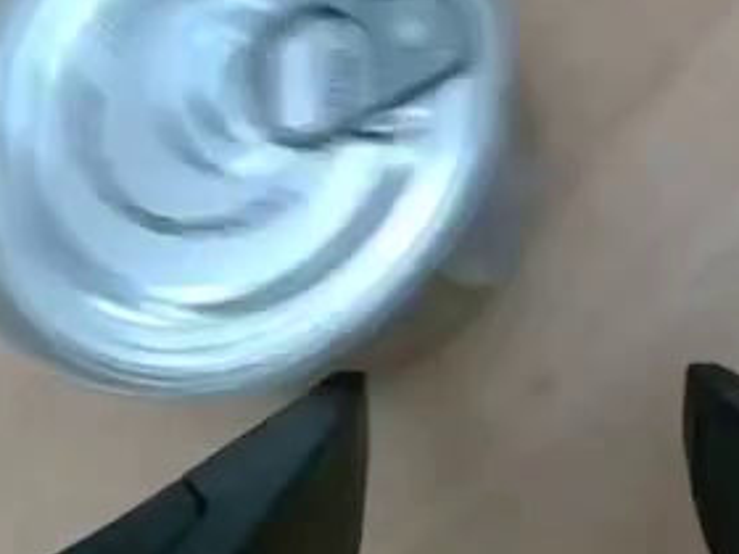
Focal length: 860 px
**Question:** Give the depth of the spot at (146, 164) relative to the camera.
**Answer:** Approximately 12.0 cm.

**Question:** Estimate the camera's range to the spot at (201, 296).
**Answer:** 11.5 cm, roughly.

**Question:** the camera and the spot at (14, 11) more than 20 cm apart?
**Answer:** Nope

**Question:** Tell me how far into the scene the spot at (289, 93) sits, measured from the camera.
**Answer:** 11.5 cm.

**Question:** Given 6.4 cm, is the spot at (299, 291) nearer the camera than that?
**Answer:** Nope

